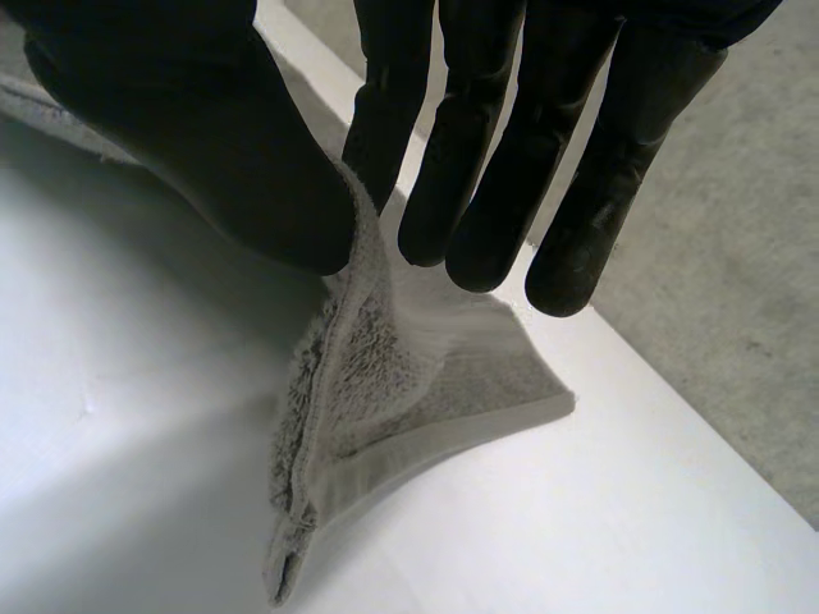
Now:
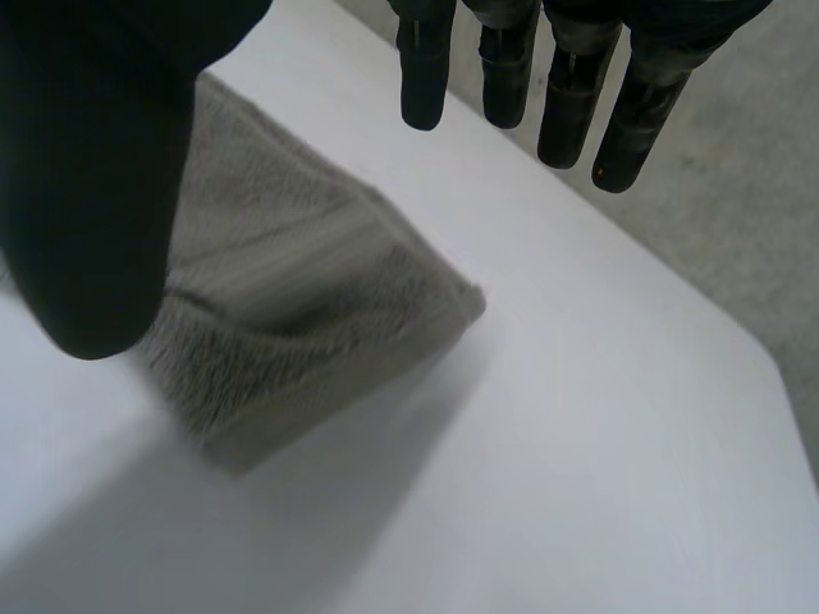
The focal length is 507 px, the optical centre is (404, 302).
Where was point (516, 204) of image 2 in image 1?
[586, 369]
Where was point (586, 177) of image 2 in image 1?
[649, 341]
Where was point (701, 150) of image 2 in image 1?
[768, 337]
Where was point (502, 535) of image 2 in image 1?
out of view
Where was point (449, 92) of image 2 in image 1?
[527, 244]
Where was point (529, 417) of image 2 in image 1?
out of view
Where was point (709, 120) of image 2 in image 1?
[777, 311]
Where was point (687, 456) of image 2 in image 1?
out of view
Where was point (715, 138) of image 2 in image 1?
[783, 329]
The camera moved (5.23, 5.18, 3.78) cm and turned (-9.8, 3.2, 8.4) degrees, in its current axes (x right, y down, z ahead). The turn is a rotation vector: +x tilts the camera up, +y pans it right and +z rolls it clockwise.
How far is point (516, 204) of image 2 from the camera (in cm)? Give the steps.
Same point in image 1: (586, 369)
Lens distortion: small
With the camera's turn undone = (586, 369) rotated by (9.8, -3.2, -8.4) degrees = (555, 257)
Parallax in y = 257 - 204 = 53 px
Pixels from centre = 257 - 302 = -45 px
Depth = (focal length * move down - pixels from centre * move ahead) / parallax = (507 * 5.18 - (-45) * 3.78) / 53 = (2626.26 - (-170.1)) / 53 = 2796.36 / 53 = 52.8 cm
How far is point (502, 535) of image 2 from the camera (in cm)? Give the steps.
Same point in image 1: out of view, so can't triangulate
Estimated depth ~ 23.7 cm
